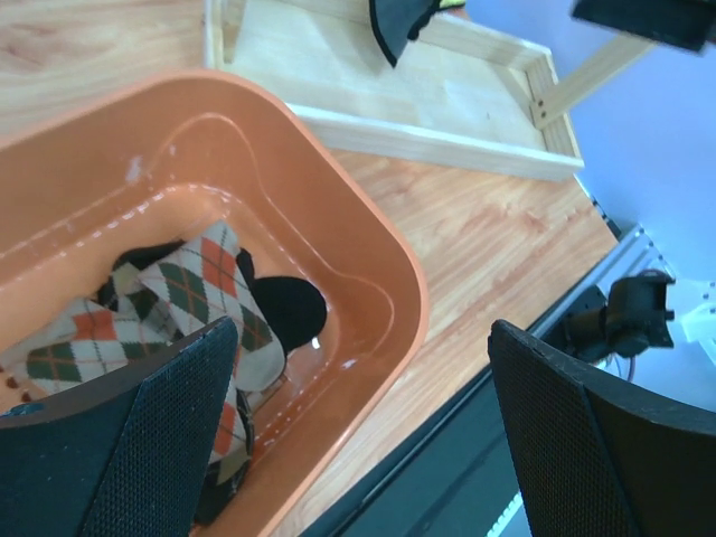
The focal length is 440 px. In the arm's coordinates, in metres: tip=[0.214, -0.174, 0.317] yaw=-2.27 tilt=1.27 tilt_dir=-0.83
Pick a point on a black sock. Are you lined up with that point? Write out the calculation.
Black sock: pixel (288, 314)
Going straight down, the gripper lands at: (246, 397)
Gap right in the picture: about 0.038 m
Gap up in the picture: about 0.083 m
Picture right, in the arm's axes = (cos(yaw), sin(yaw)) = (cos(-2.27), sin(-2.27)) = (-0.644, -0.765)
Picture up, in the arm's axes = (-sin(yaw), cos(yaw)) = (0.765, -0.644)
Move = gap right * picture right + gap up * picture up = 0.038 * (-0.644, -0.765) + 0.083 * (0.765, -0.644) = (0.039, -0.083) m
Goal = tip + move = (0.214, -0.174) + (0.039, -0.083) = (0.253, -0.257) m
Distance to move = sqrt(0.039^2 + (-0.083)^2) = 0.092 m
Lined up (within 0.02 m)? 0.092 >= 0.02, so no
